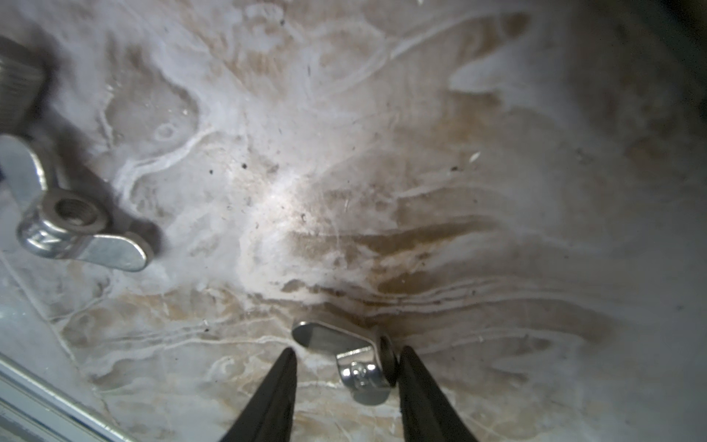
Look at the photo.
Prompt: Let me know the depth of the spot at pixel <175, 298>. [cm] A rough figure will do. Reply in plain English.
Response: Depth: 11 centimetres.

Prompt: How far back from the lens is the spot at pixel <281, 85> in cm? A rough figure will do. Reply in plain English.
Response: Depth: 7 centimetres.

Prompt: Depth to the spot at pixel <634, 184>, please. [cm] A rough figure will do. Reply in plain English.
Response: 7 centimetres from the camera.

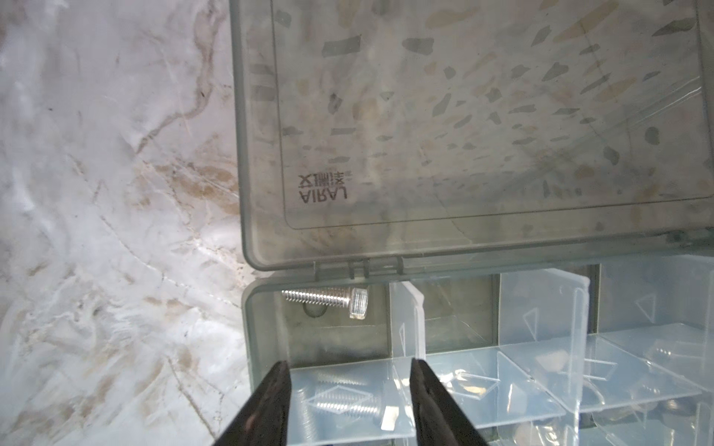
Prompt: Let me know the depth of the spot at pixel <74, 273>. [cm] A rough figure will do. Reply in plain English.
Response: Depth: 15 centimetres.

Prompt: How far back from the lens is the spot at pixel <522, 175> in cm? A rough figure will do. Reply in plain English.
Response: Depth: 16 centimetres.

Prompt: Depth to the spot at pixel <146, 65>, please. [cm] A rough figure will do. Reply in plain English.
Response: 14 centimetres from the camera.

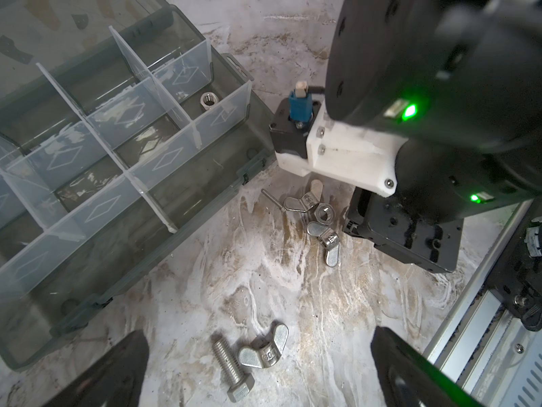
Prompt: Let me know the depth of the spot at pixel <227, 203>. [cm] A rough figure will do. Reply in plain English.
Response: Depth: 26 centimetres.

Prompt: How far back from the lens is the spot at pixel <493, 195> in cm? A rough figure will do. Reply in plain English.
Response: Depth: 11 centimetres.

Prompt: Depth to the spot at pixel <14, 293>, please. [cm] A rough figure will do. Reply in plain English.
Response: 19 centimetres from the camera.

